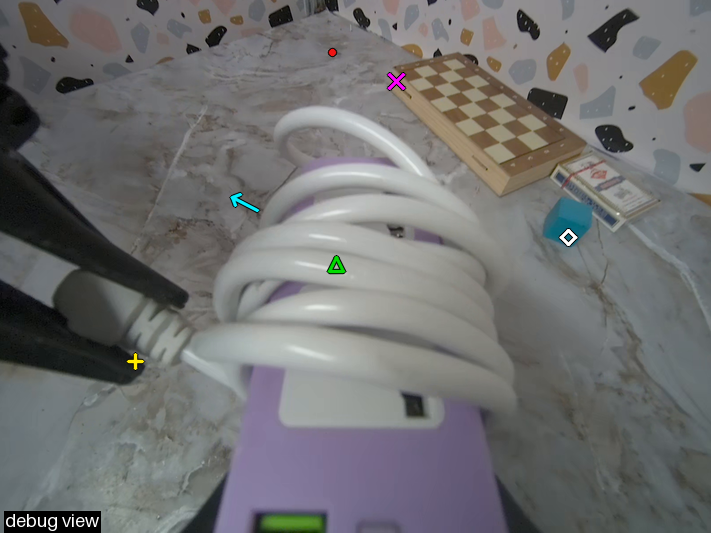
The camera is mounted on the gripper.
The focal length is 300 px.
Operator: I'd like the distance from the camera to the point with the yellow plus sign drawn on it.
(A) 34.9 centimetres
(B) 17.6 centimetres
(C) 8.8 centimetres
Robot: C
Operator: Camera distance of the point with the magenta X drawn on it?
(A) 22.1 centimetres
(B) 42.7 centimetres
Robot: B
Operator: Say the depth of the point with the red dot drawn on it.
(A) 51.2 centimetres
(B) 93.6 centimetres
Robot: A
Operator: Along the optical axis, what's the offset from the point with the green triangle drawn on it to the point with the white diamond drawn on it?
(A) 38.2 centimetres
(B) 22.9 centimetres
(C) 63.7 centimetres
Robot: B
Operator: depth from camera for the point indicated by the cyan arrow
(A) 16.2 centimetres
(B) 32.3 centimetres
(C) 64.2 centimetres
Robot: B
